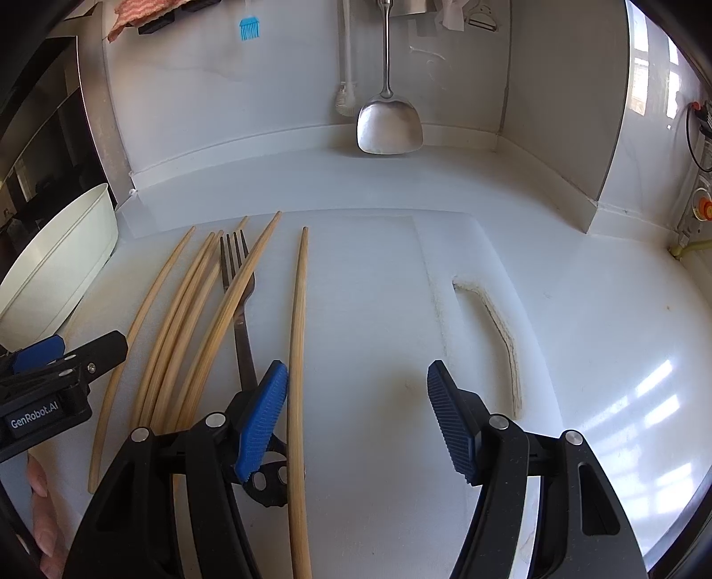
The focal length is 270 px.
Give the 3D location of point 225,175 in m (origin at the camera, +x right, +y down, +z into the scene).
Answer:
(-0.204, -0.199, 0.353)

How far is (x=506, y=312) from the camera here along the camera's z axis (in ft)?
0.50

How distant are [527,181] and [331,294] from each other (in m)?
0.36

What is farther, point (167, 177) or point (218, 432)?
point (167, 177)

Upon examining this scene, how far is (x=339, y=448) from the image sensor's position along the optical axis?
0.10 m

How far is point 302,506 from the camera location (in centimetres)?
8.5

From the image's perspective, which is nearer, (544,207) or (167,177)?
(544,207)

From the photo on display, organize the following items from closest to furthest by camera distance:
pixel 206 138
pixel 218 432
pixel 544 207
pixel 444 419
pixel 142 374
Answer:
pixel 218 432
pixel 444 419
pixel 142 374
pixel 544 207
pixel 206 138

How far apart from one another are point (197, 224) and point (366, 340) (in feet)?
0.70

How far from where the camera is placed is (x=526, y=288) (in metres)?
0.18

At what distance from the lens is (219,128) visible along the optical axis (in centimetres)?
36.4

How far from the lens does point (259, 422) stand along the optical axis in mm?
81

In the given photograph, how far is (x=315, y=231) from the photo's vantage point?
0.21 metres

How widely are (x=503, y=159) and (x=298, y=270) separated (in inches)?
16.83

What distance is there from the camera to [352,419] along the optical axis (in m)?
0.11

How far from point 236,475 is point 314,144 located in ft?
1.53

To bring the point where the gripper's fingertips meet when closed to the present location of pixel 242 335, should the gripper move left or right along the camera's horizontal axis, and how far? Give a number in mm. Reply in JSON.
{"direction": "left", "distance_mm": 64}

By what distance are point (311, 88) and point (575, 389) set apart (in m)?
0.50

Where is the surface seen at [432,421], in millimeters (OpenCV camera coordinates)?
(33, 52, 112)

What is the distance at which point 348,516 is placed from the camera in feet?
0.28

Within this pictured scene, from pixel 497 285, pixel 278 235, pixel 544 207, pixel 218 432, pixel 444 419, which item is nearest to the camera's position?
pixel 218 432

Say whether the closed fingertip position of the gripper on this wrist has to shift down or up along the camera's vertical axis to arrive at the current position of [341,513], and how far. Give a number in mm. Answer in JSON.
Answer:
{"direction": "down", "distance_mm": 47}

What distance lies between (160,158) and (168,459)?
0.57 meters

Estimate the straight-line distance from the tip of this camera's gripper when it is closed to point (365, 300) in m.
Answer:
0.05

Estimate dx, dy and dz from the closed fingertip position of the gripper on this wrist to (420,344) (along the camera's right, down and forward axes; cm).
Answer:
(3.1, -1.6, 1.0)

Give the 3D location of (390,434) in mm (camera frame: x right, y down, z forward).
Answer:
(14, 56, 109)

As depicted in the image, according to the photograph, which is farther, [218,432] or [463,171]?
[463,171]
